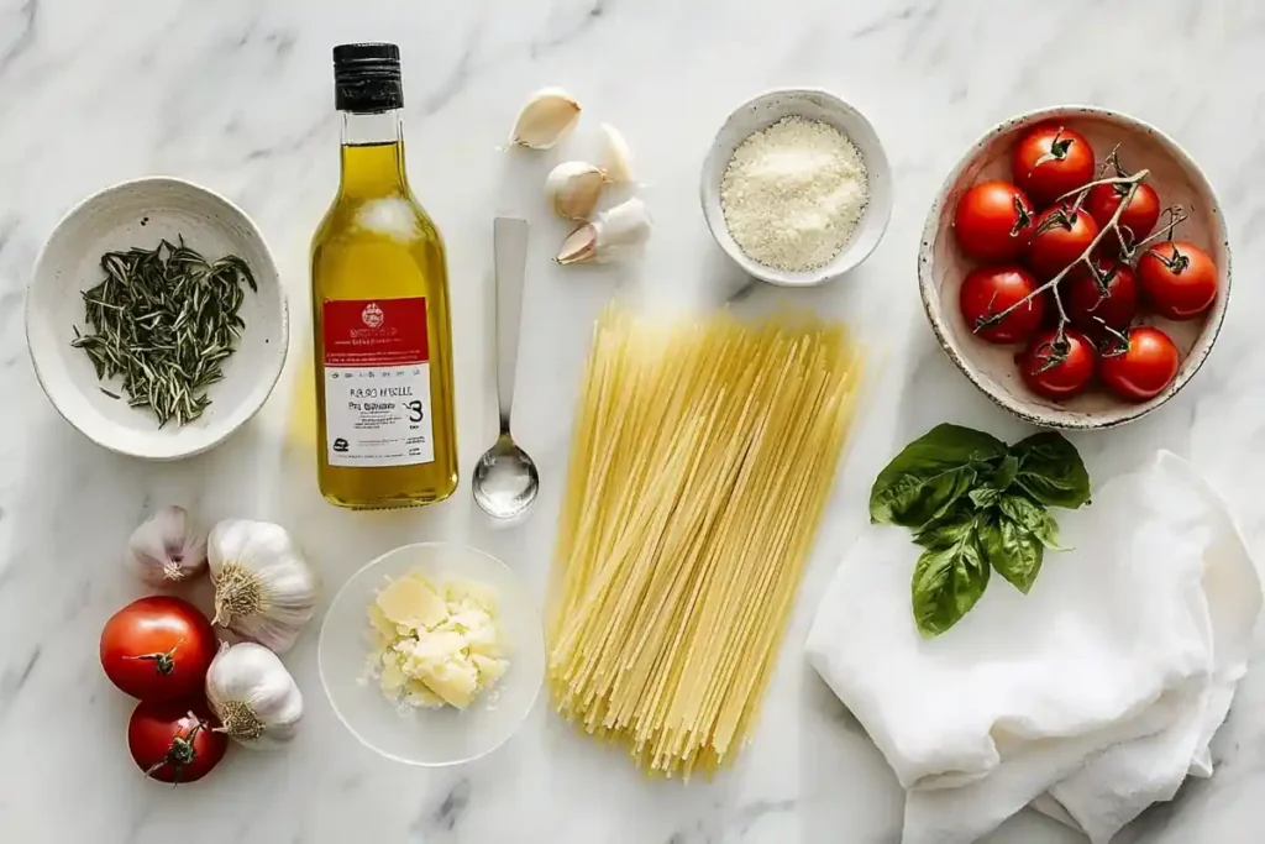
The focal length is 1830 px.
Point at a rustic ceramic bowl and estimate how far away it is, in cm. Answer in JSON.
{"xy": [956, 263], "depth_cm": 101.3}
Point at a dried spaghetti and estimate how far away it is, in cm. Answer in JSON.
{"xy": [689, 525], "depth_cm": 101.2}
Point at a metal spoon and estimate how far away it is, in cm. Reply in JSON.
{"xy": [507, 457], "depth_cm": 102.8}
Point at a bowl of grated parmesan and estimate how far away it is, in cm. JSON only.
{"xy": [796, 188], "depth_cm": 99.1}
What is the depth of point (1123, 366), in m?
0.98
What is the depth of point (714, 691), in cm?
101.6
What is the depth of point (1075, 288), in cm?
98.8
